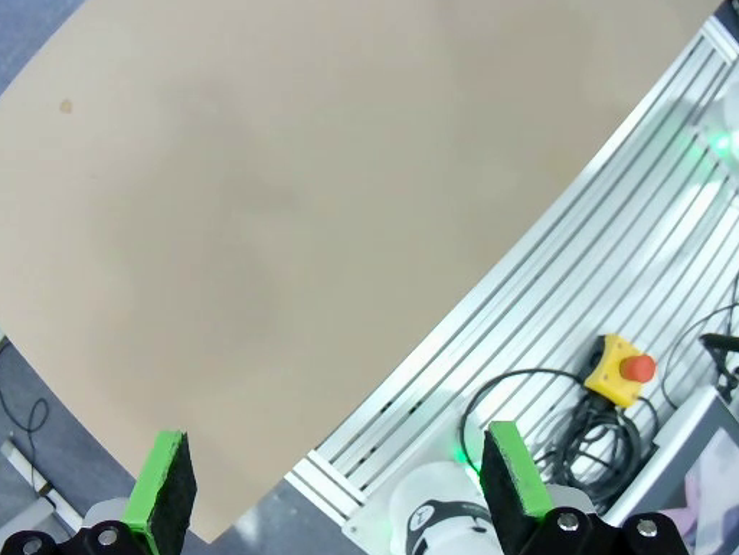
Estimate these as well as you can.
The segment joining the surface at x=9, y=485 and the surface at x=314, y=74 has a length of 1704 mm.
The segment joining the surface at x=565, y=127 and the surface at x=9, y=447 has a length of 1752 mm.
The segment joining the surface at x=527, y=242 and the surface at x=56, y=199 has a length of 614 mm.
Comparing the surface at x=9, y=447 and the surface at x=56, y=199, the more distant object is the surface at x=9, y=447.
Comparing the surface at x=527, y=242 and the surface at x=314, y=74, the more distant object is the surface at x=527, y=242.
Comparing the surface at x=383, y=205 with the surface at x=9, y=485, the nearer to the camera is the surface at x=383, y=205.
